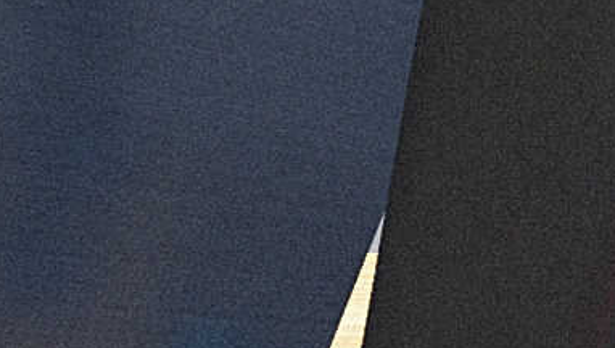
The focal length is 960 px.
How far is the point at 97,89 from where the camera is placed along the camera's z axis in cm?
49.5

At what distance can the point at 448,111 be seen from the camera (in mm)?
216

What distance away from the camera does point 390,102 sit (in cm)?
55.8

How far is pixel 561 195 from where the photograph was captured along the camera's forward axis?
8.25 inches

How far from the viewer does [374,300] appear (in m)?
0.245
